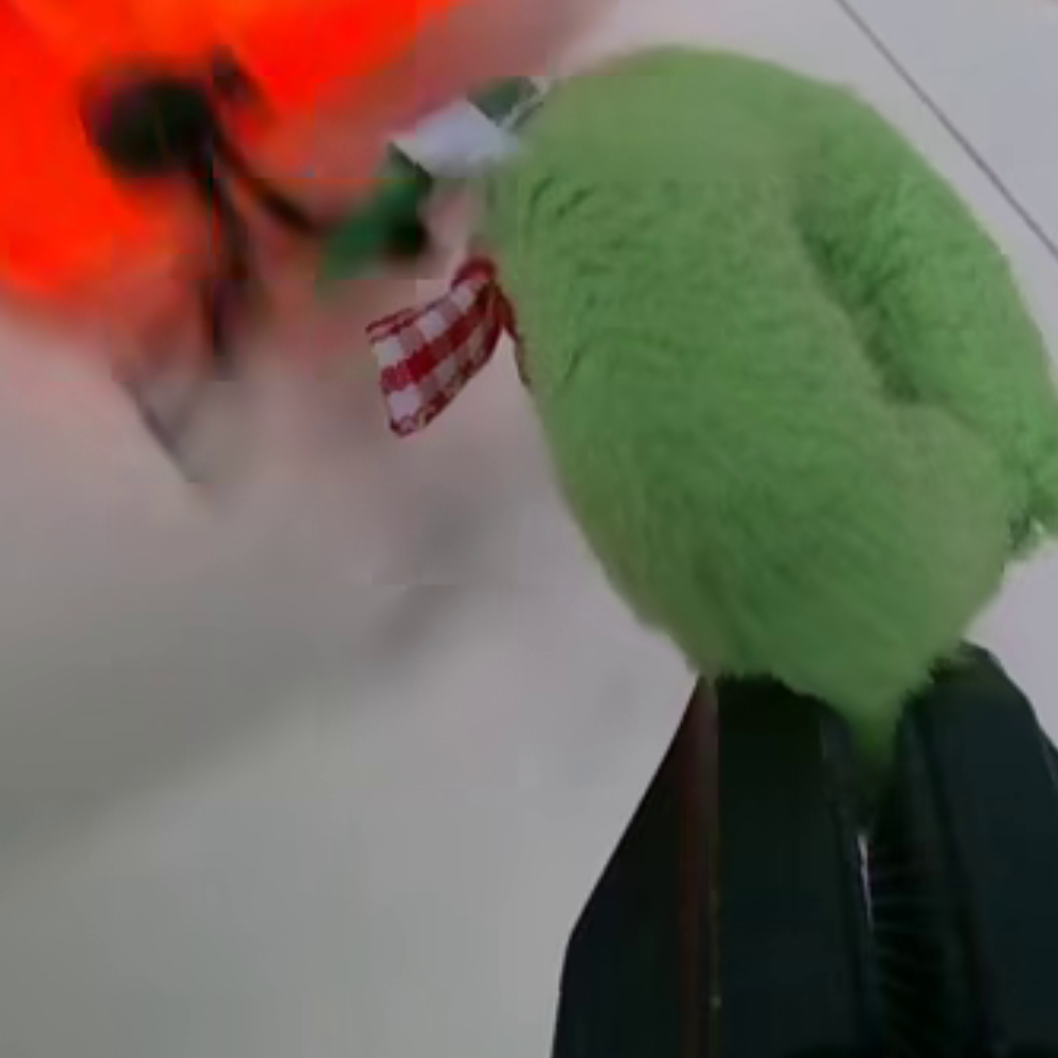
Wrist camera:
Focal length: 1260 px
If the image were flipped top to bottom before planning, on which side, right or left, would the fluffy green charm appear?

right

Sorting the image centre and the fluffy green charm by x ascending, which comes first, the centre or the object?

the centre

